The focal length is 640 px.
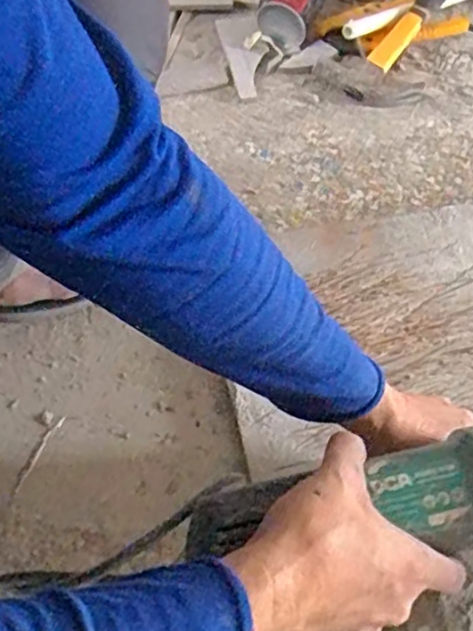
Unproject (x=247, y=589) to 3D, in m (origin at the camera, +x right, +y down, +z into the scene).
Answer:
(0.005, 0.126, 0.307)

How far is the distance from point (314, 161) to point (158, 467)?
386 millimetres

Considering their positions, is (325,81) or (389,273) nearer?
(389,273)

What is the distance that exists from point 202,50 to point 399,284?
0.417 m

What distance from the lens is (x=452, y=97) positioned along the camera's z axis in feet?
2.582

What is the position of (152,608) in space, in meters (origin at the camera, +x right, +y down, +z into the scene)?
(-0.037, 0.129, 0.296)

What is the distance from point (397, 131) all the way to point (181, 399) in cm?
41.6

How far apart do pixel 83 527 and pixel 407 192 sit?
481 millimetres

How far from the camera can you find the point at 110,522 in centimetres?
56.3

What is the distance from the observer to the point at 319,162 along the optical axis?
0.739m

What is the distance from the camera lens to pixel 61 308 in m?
0.645

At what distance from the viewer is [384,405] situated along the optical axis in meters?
0.424

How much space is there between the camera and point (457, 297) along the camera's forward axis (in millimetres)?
632

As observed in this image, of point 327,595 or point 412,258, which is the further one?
point 412,258

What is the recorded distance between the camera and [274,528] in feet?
1.094

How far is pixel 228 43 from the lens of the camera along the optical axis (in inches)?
32.05

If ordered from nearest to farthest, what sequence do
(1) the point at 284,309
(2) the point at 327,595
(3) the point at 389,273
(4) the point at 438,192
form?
(2) the point at 327,595 < (1) the point at 284,309 < (3) the point at 389,273 < (4) the point at 438,192

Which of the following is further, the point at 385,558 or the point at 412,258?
the point at 412,258

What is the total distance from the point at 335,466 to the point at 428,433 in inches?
4.16

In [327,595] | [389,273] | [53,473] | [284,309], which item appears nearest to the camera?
[327,595]

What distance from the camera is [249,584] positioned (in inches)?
12.19

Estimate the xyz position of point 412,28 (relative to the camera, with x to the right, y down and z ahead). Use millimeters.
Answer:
(227, -371, 795)

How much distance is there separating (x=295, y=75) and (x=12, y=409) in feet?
1.693
